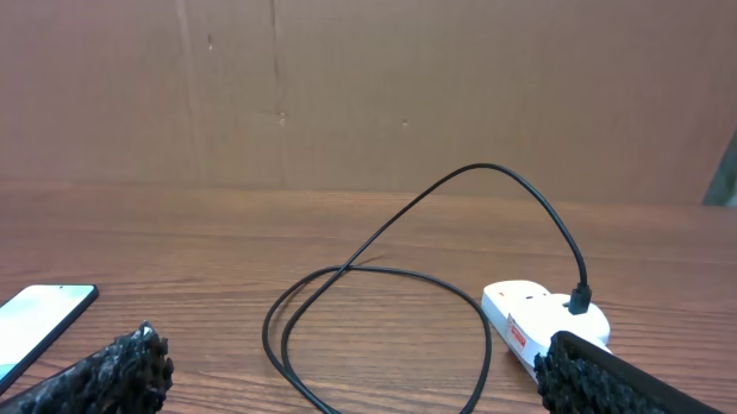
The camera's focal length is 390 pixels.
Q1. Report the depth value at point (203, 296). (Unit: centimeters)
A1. ~38.9 cm

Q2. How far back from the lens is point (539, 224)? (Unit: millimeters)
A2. ~539 mm

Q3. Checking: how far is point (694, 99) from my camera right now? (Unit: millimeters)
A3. ~543 mm

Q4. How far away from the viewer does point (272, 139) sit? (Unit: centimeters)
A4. ~61.0 cm

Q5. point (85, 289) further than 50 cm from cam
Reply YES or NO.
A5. NO

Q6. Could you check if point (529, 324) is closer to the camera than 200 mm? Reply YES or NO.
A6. NO

